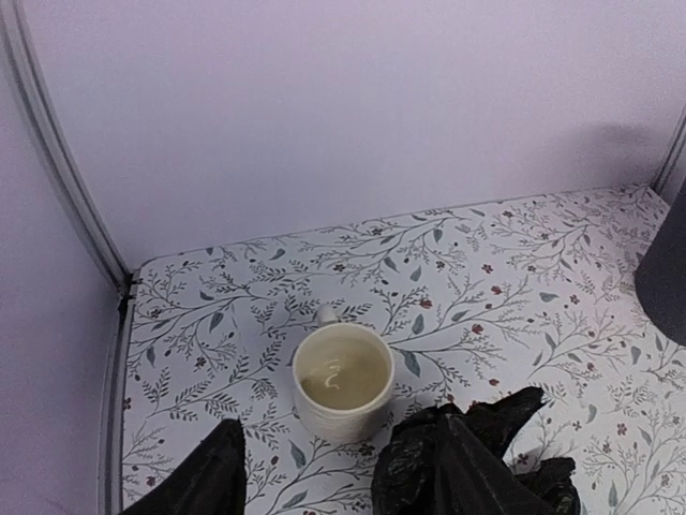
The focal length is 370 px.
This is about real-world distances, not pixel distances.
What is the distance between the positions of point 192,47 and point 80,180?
232 millimetres

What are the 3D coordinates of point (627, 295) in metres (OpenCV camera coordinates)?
(0.454, 0.068, 0.451)

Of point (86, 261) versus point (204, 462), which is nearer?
point (204, 462)

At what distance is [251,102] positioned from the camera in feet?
1.313

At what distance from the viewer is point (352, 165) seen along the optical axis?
19.63 inches

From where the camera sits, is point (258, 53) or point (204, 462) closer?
point (204, 462)

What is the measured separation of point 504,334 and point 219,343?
353 mm

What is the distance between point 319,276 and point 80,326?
0.332 metres

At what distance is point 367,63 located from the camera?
1.305 feet

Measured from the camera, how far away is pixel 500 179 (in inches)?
22.76

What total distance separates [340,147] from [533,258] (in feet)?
1.101

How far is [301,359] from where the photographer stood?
324 mm

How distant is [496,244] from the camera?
0.533m

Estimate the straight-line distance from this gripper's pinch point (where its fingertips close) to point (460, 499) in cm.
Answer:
3.7

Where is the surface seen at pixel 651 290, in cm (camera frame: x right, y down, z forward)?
(46.5, 5.6, 40.7)

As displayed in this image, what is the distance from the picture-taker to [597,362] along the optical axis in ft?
1.243

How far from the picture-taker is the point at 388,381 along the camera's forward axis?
0.298 metres

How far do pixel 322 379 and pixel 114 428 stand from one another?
10.21 inches

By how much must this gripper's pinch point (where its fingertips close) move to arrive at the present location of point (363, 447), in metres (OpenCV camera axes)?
(0.024, 0.144, 0.238)

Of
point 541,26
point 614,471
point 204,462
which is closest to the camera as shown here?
point 204,462

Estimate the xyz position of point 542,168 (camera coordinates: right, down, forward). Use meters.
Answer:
(0.367, -0.151, 0.580)

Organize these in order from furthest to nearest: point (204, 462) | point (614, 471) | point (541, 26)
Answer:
1. point (541, 26)
2. point (614, 471)
3. point (204, 462)

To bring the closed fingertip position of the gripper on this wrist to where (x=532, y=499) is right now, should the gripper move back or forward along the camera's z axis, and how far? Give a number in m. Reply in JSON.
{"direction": "back", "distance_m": 0.041}

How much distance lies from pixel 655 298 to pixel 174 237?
728 mm

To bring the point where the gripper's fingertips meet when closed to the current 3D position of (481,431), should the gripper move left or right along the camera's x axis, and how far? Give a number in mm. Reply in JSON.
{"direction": "right", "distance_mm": 95}

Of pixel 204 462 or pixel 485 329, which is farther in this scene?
pixel 485 329

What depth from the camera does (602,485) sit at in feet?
0.887
